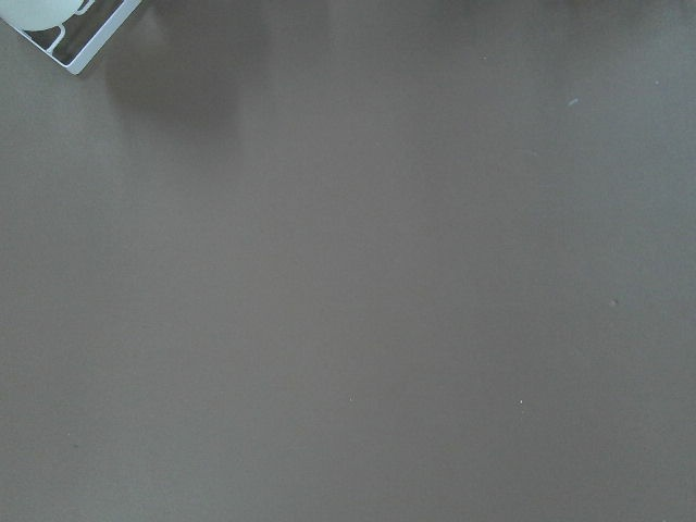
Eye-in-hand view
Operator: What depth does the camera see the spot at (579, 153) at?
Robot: ~414 mm.
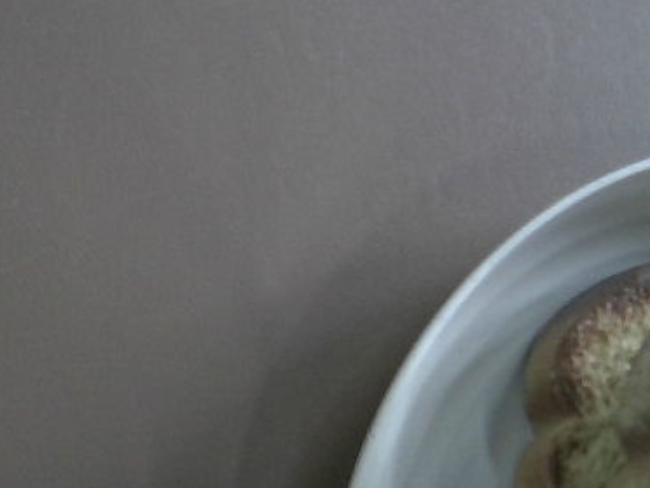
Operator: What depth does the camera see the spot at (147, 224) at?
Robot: ~166 mm.
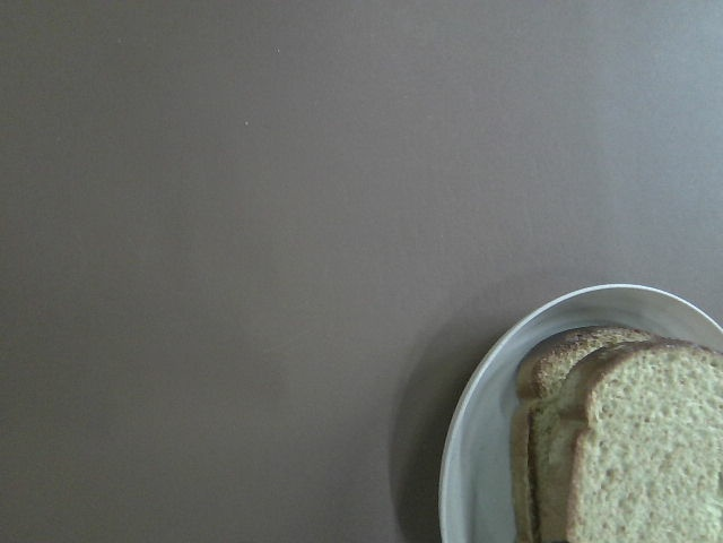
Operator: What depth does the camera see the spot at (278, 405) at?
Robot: ~240 mm.
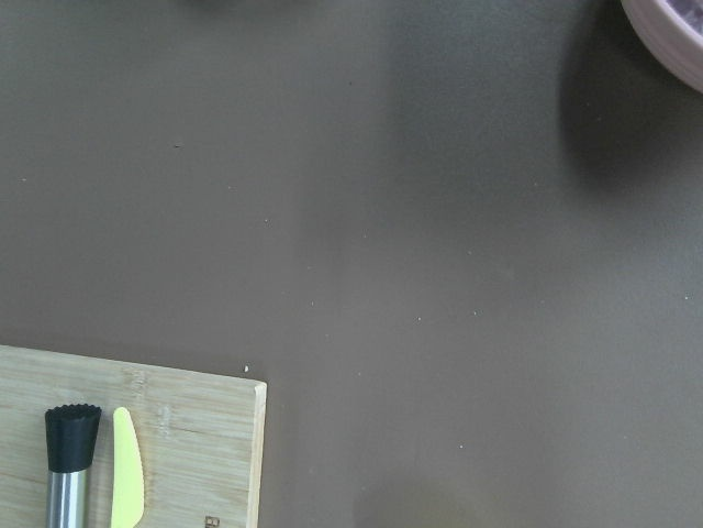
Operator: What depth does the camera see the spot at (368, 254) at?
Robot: ~318 mm.
